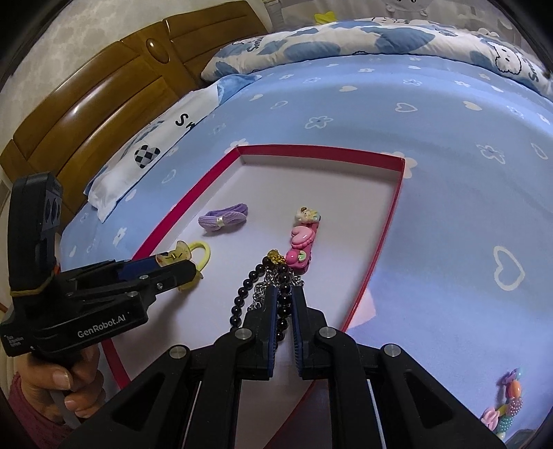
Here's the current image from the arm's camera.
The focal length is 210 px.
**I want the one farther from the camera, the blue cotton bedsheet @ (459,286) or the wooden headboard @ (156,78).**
wooden headboard

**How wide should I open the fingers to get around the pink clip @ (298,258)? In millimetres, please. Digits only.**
16

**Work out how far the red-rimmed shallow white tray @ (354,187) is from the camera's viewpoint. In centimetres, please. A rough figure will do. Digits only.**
18

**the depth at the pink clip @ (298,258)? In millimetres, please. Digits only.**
148

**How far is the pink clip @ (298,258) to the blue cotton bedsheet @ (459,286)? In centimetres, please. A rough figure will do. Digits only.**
12

